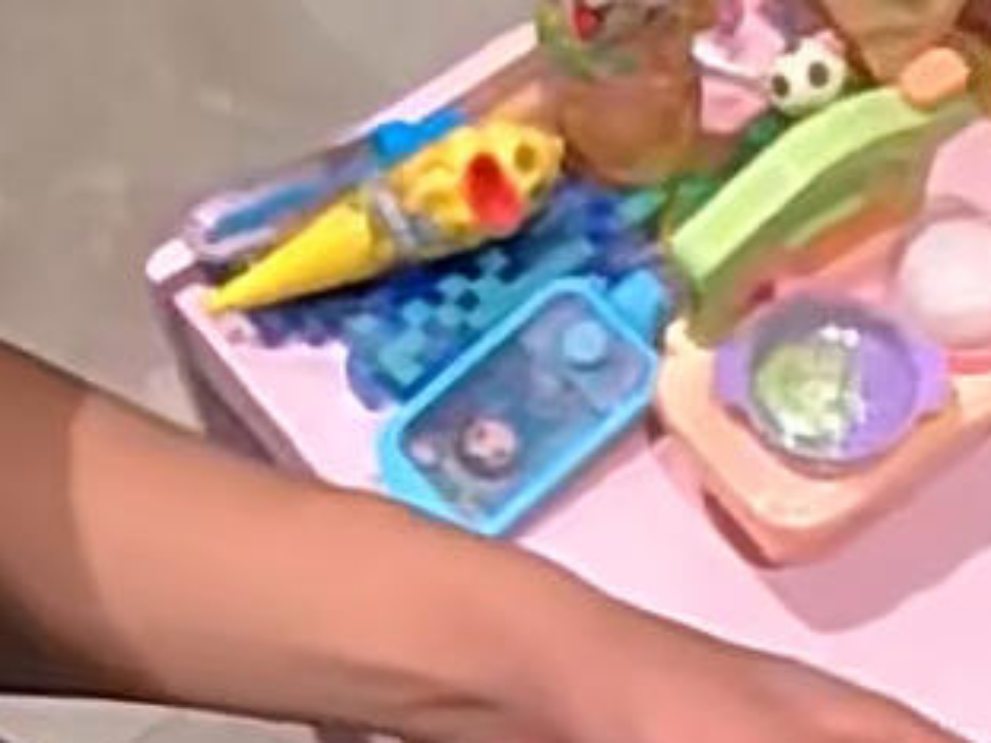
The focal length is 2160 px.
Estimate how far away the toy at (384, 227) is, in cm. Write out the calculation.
Endpoints: (215, 313), (539, 125)
True size ~ 13.9 cm
Size in pixels = sqrt((539 - 215)**2 + (313 - 125)**2) = 375 px
Depth = focal length * true size / size in pixels = 2160 * 13.9 / 375 = 80.1 cm
